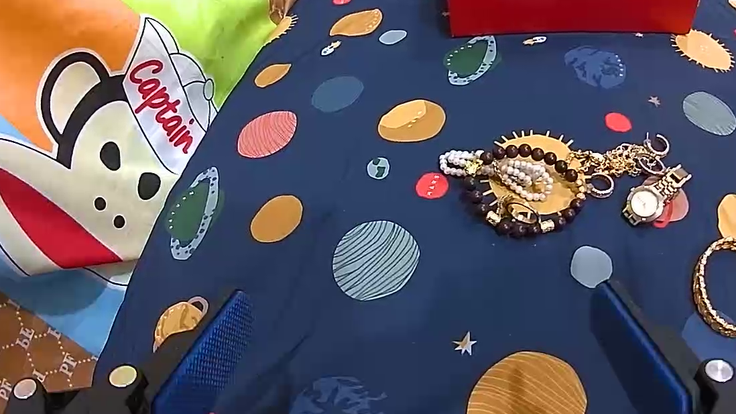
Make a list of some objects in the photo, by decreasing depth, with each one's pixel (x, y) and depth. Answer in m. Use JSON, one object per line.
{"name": "white pearl bracelet", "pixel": [530, 180], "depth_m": 0.231}
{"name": "brown bead bracelet", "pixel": [515, 218], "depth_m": 0.223}
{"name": "gold wristwatch", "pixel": [644, 204], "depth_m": 0.211}

